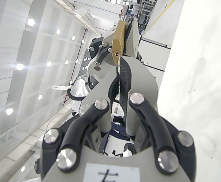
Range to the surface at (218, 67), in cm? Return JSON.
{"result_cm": 23.5}
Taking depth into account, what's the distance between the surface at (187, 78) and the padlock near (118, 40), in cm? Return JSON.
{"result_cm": 26.6}
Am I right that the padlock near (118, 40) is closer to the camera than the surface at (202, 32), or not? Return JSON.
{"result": true}
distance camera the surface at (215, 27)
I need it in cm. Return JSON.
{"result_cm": 25.5}
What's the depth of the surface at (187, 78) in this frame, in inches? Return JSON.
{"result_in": 13.2}
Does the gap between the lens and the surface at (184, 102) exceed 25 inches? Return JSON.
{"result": false}
